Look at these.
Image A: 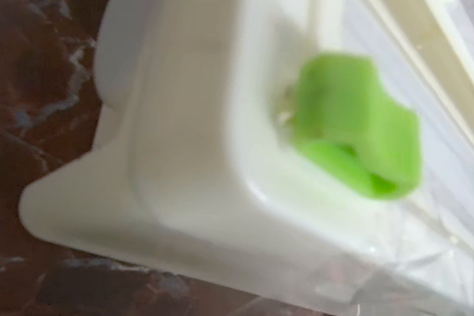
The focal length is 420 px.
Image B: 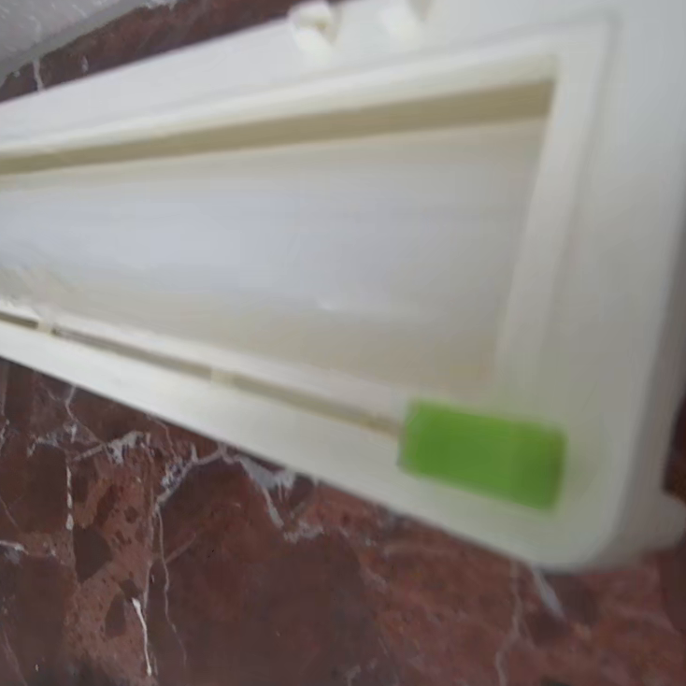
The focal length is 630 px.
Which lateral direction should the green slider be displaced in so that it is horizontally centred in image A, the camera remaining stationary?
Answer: left
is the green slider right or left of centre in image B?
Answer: right
